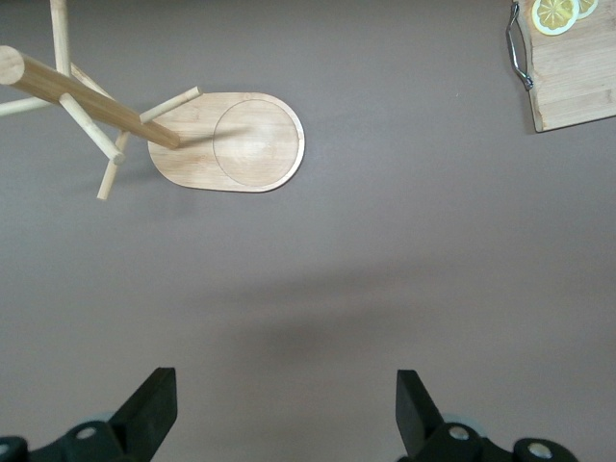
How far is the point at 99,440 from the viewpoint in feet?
0.329

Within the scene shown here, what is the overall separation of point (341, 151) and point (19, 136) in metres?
0.457

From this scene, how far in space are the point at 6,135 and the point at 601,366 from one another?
92.8 centimetres

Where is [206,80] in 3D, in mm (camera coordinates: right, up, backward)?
(-146, 216, -518)

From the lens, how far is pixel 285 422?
55.9 cm

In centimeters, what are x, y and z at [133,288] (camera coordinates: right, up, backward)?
(-25.9, -7.7, -54.2)

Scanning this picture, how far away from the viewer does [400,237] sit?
535 mm

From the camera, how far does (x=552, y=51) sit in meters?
0.495

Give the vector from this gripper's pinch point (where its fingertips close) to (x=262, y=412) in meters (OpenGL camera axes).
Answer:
(-0.063, -0.204, -0.393)

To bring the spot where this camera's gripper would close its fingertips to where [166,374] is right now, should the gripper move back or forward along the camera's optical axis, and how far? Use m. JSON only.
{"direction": "back", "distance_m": 0.023}

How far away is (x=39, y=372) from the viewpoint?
553mm

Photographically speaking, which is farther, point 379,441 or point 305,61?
point 379,441

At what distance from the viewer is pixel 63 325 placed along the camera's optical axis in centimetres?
54.7

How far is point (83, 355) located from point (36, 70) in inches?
17.68

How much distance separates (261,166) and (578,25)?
462mm

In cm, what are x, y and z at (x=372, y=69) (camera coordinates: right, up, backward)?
(8.6, 23.0, -51.6)

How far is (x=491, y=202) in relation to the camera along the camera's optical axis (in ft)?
1.741

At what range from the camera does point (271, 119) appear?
512mm

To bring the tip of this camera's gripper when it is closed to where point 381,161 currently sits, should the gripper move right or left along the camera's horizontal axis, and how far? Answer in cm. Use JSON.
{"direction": "right", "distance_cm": 11.0}

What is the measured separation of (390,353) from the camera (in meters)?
0.549

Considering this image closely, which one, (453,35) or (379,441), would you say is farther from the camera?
(379,441)

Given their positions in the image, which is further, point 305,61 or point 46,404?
point 46,404

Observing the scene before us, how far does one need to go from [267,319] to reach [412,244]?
236 millimetres

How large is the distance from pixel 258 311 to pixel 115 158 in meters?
0.334

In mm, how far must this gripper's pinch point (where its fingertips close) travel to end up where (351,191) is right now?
392
